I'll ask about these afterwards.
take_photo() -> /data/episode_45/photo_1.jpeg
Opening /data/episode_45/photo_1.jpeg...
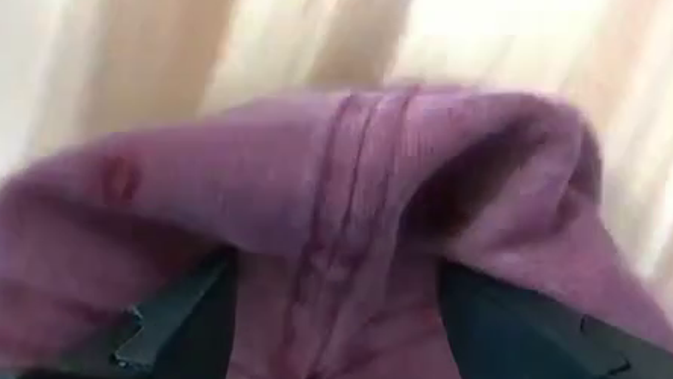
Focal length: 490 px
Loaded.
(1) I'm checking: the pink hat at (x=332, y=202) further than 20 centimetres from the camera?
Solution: No
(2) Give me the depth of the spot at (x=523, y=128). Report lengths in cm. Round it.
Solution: 11 centimetres
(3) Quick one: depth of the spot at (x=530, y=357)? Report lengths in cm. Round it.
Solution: 7 centimetres
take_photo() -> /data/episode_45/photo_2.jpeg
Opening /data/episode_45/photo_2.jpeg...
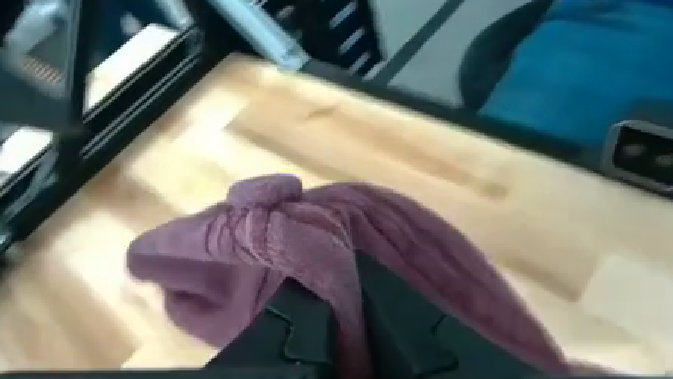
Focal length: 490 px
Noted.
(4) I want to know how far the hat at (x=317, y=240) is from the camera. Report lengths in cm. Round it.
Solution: 10 centimetres
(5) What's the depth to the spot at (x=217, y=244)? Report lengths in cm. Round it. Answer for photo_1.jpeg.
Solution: 11 centimetres
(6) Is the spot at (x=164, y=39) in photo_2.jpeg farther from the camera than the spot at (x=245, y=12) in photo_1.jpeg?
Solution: Yes
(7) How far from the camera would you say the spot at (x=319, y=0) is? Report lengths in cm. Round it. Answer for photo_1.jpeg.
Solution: 13 centimetres
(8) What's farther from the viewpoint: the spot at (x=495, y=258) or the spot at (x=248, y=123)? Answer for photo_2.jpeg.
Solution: The spot at (x=248, y=123)
